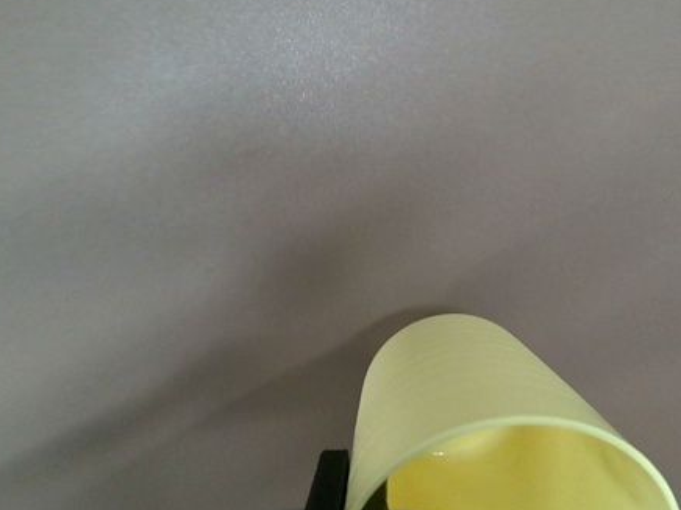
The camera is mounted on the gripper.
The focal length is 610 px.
1. I'd like the distance from the camera to the point at (x=291, y=141). Use mm. Digits only.
201
2. What distance separates the point at (x=480, y=482) from the camera? Use mm. Digits only.
201
3. Does the point at (x=295, y=27) appear closer to the camera than the point at (x=113, y=492) in this picture?
yes
4. How far is the point at (x=242, y=27) from where the picture was taken? Use mm. Digits only.
192
5. Depth estimate for the point at (x=230, y=24), please. Use mm. Digits only.
192
6. How far would I have to move to get from the point at (x=480, y=482) to the point at (x=167, y=53) in a straight line? Use mm. Digits only.
172
